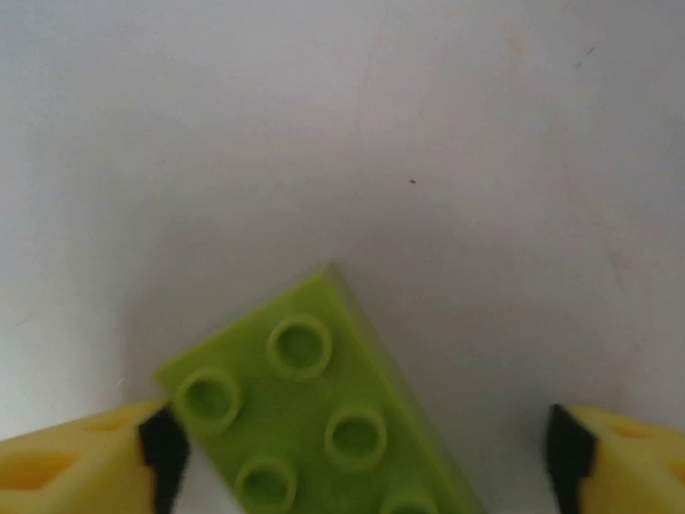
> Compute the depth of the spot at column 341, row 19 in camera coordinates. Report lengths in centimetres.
8.7 centimeters
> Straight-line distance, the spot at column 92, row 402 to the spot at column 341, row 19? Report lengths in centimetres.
8.7 centimeters
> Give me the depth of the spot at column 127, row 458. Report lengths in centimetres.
7.4 centimeters
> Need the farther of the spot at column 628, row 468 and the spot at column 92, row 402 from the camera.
the spot at column 92, row 402
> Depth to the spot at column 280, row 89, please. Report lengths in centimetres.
8.9 centimeters
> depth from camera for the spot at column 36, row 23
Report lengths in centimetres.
9.1 centimeters
